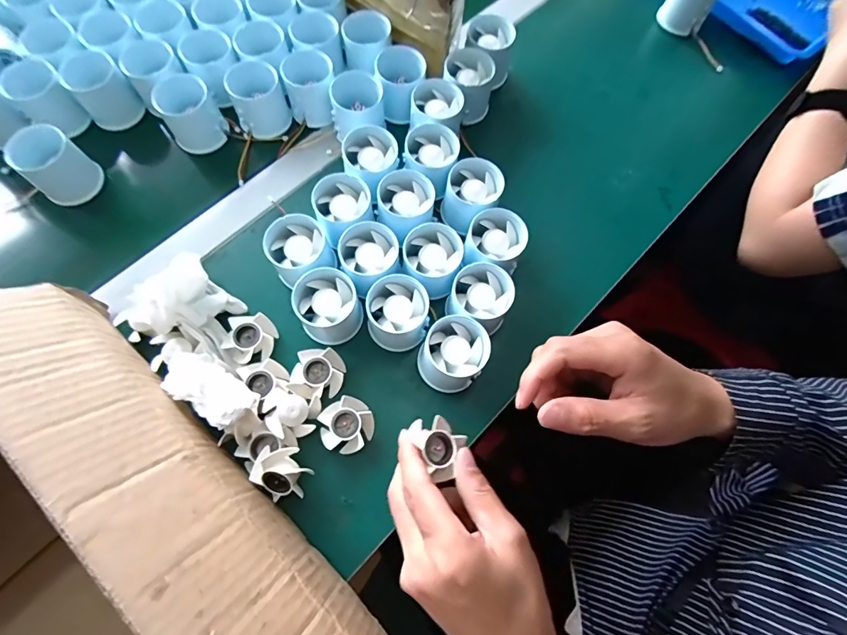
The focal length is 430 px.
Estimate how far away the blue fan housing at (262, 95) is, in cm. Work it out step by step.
Endpoints: (244, 60), (271, 139)
True size ≈ 8.5 cm
Apparent size = sqrt((271 - 244)^2 + (139 - 60)^2) = 83 px
Depth = focal length * true size / apparent size = 430 * 8.5 / 83 = 44.0 cm
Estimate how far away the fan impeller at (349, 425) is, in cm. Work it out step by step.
Endpoints: (345, 395), (345, 454)
True size ≈ 4.9 cm
Apparent size = 454 - 395 = 59 px
Depth = focal length * true size / apparent size = 430 * 4.9 / 59 = 35.7 cm
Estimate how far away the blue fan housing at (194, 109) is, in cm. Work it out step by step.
Endpoints: (168, 76), (213, 152)
True size ≈ 8.9 cm
Apparent size = sqrt((213 - 168)^2 + (152 - 76)^2) = 88 px
Depth = focal length * true size / apparent size = 430 * 8.9 / 88 = 43.5 cm
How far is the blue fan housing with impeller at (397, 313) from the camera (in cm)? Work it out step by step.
Endpoints: (397, 273), (397, 352)
True size ≈ 6.8 cm
Apparent size = 352 - 273 = 79 px
Depth = focal length * true size / apparent size = 430 * 6.8 / 79 = 37.0 cm
